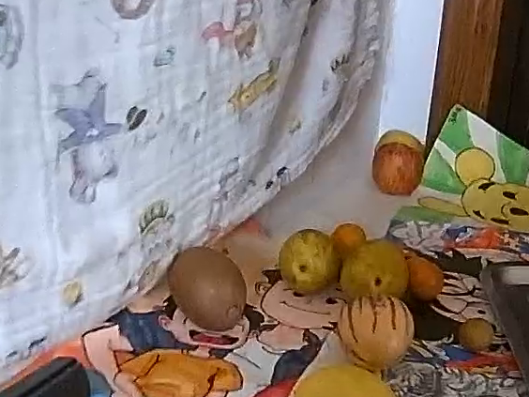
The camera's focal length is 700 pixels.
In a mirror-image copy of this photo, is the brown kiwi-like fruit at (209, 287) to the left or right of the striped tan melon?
Right
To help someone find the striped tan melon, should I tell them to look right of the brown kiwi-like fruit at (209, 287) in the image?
Yes
